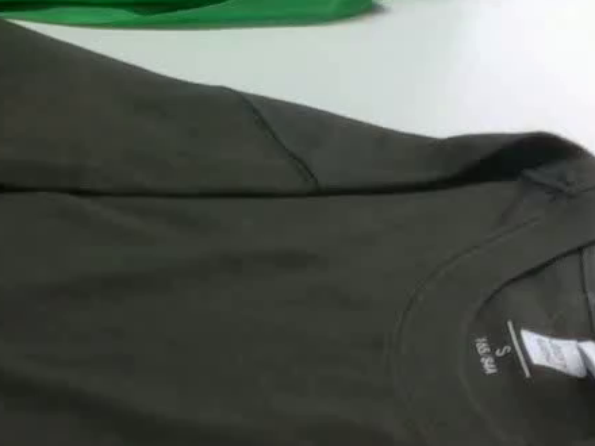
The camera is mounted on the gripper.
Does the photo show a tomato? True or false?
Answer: false
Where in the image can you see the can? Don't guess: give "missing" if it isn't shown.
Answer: missing
